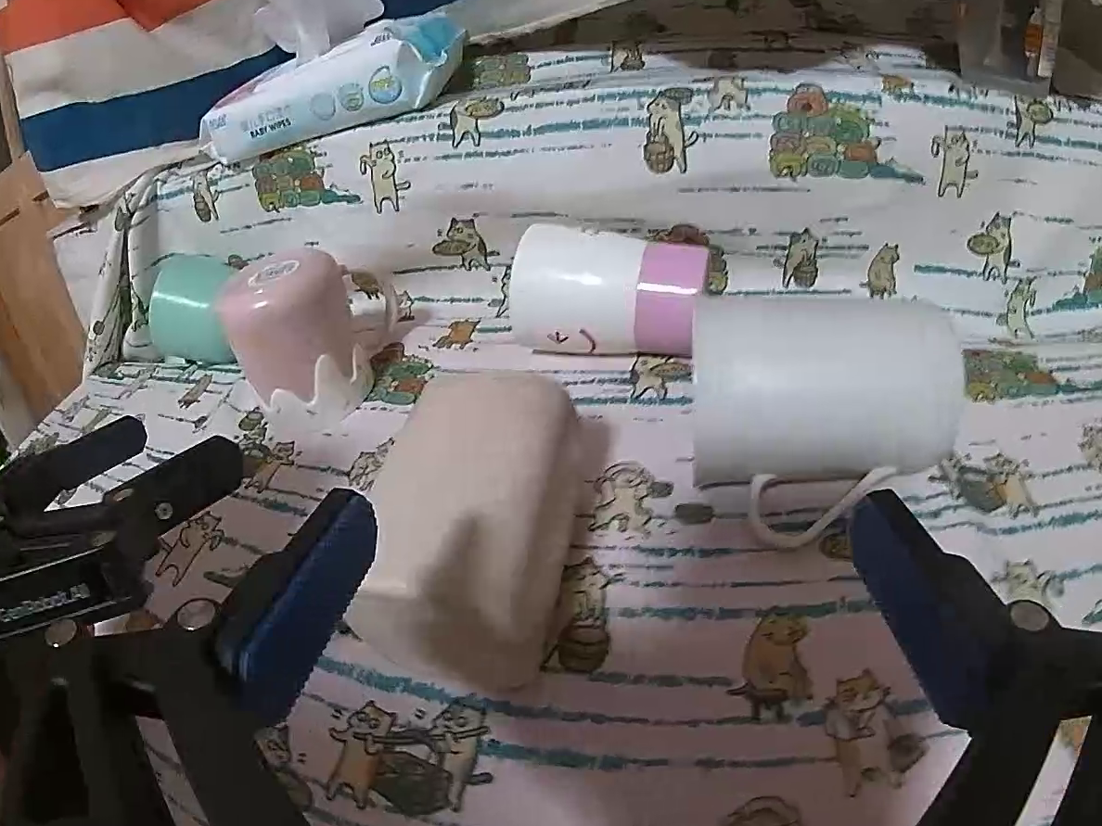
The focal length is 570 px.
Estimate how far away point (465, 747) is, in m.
0.15
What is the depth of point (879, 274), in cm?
38.8
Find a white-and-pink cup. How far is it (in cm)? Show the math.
Position in the image: (614, 300)
Edges: (595, 355), (614, 233)
Span in the image = sqrt((614 - 595)**2 + (355 - 233)**2) = 123 px
True span ~ 7.1 cm
Depth = focal length * true span / span in the image = 570 * 7.1 / 123 = 32.9 cm
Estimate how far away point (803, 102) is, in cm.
32.7
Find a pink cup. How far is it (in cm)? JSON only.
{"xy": [290, 334], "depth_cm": 28.0}
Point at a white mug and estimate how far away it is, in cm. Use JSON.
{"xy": [828, 389], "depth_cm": 20.1}
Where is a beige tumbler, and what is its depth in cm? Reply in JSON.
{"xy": [476, 527], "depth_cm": 16.1}
